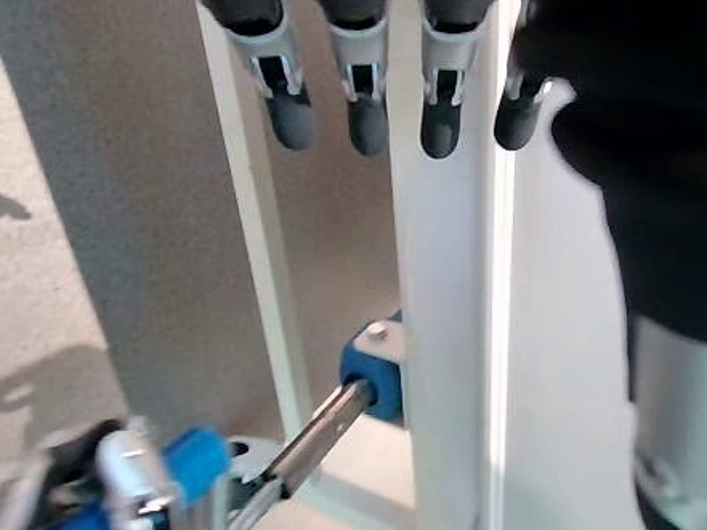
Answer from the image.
> If I'm looking through this camera, how far away is pixel (210, 221)? Tell me briefly.
Looks like 0.618 meters.
> Depth to pixel (698, 465), please. Tell me briefly.
Depth: 0.063 meters.
> How far away from the viewer does pixel (156, 216) sit? Tell me briefly.
It's 0.568 meters away.
> Need the closer of pixel (653, 465) and pixel (484, 437) to the camera. Tell me briefly.
The nearer one is pixel (653, 465).
